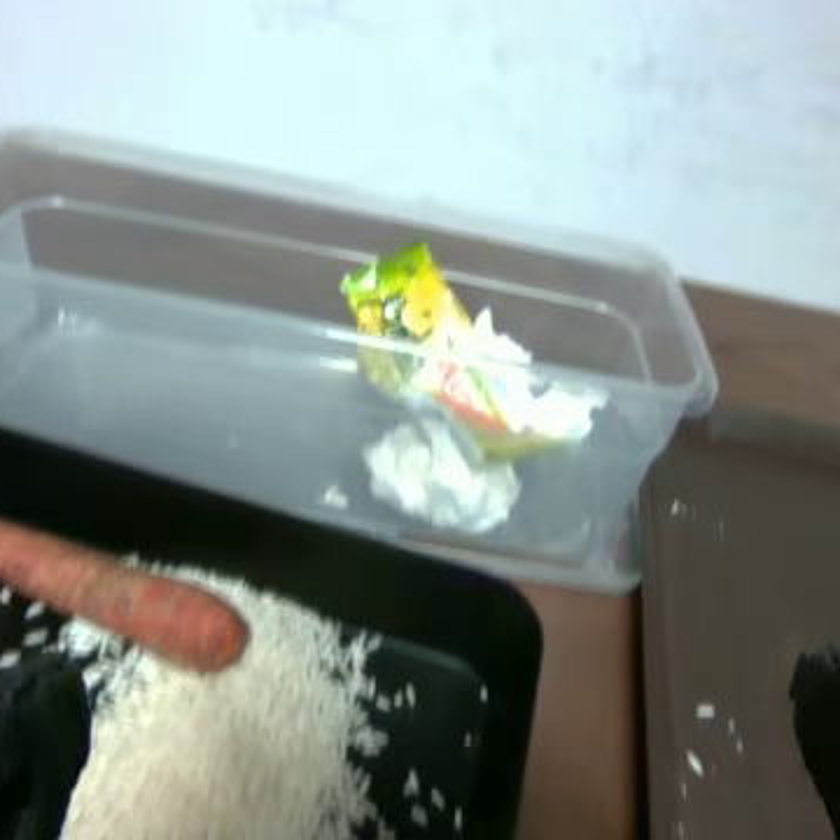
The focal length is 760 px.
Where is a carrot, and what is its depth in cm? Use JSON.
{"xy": [143, 605], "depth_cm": 25.1}
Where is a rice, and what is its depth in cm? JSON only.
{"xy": [227, 747], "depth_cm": 24.1}
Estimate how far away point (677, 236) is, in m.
0.59
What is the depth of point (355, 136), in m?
0.58
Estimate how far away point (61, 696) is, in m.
0.09
